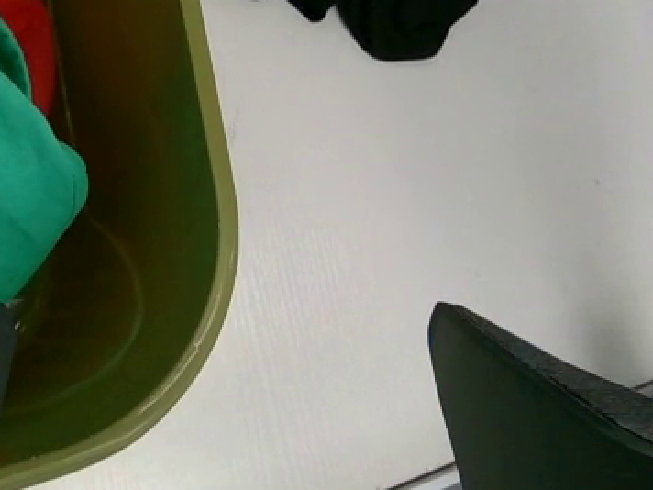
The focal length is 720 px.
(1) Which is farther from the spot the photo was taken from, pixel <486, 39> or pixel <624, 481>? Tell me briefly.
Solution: Probably pixel <486, 39>.
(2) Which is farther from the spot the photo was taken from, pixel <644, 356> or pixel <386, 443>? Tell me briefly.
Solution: Probably pixel <644, 356>.
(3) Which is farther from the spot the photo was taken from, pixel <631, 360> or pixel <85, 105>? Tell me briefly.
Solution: Probably pixel <631, 360>.
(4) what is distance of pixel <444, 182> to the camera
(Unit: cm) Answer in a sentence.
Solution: Pixel <444, 182> sits about 55.4 centimeters away.
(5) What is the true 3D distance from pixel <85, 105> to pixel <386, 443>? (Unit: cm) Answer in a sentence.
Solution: That's roughly 30.0 centimeters.
